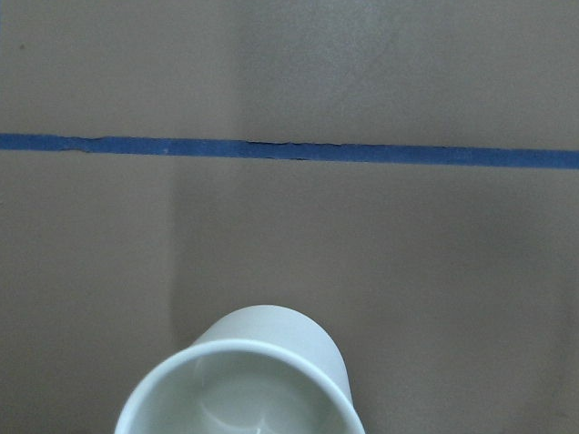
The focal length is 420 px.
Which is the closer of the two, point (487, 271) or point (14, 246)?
point (487, 271)

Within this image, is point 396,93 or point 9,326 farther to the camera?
point 9,326

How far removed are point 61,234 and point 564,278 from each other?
0.942ft

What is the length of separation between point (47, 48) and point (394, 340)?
10.46 inches

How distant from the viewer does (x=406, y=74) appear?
23.3 cm

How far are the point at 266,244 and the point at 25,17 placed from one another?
200 millimetres

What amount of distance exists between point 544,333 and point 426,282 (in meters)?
0.069

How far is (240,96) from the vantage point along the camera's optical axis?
242mm

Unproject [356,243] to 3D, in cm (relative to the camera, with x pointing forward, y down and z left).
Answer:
(23.6, 1.5, -3.8)

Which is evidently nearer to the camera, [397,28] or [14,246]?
[397,28]

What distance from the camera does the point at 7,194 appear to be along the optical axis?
254mm

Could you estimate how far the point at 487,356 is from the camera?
23.1cm

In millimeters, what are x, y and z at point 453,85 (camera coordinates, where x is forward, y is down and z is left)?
(231, -72, -90)

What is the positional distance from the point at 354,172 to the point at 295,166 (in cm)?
3.4

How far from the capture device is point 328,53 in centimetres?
23.7

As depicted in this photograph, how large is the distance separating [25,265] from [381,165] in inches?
8.61

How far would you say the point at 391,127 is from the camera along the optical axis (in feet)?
0.768

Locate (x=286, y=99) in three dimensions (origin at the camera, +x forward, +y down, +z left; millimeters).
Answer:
(239, -67, 2)

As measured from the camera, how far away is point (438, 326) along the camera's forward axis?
0.233 meters

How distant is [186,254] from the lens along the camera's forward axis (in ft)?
0.803

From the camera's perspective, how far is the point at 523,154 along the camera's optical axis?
228 mm
